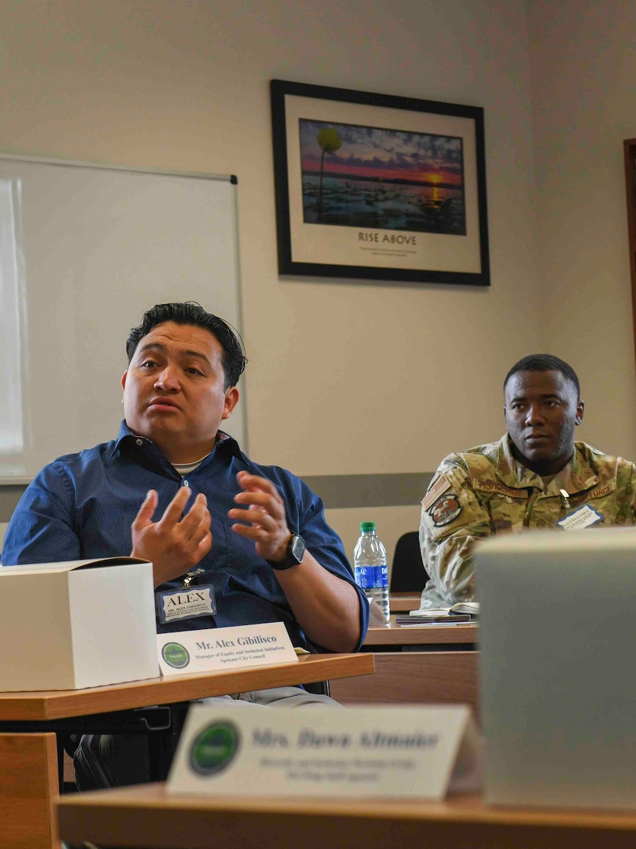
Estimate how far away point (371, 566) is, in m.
4.590
